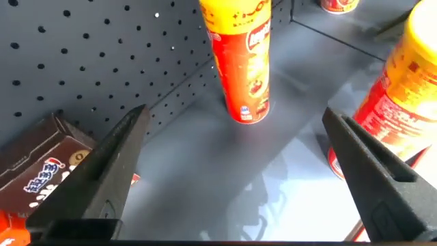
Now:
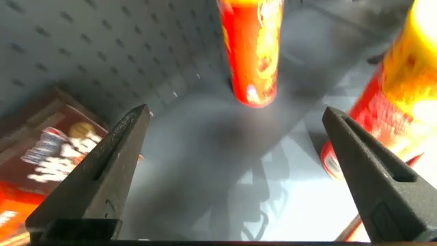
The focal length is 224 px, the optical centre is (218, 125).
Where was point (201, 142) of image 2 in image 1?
[198, 160]
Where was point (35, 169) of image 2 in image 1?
[37, 198]
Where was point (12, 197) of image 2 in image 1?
[13, 226]
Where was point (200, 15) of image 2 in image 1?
[192, 39]
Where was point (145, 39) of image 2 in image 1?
[140, 65]
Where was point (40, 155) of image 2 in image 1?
[41, 184]
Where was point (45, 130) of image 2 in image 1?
[46, 161]
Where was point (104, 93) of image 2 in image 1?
[101, 118]
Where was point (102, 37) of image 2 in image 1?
[98, 67]
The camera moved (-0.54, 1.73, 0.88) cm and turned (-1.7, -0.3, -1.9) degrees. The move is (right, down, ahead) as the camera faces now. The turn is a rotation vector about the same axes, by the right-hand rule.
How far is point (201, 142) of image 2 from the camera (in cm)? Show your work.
Match in image 1: (198, 160)
Lens distortion: small
With the camera's turn undone = (198, 160) rotated by (1.7, 0.3, 1.9) degrees = (198, 153)
Shift in y = 153 - 142 = 11 px
Pixels from centre = 153 - 125 = 28 px
Depth = (focal length * move down - pixels from centre * move ahead) / shift = (224 * 1.73 - 28 * 0.88) / 11 = (387.52 - 24.64) / 11 = 362.88 / 11 = 33.0 cm
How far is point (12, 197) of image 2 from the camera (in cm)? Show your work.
Match in image 1: (13, 226)
Lens distortion: small
With the camera's turn undone = (13, 226) rotated by (1.7, 0.3, 1.9) degrees = (15, 211)
Shift in y = 211 - 197 = 14 px
Pixels from centre = 211 - 125 = 86 px
Depth = (focal length * move down - pixels from centre * move ahead) / shift = (224 * 1.73 - 86 * 0.88) / 14 = (387.52 - 75.68) / 14 = 311.84 / 14 = 22.3 cm
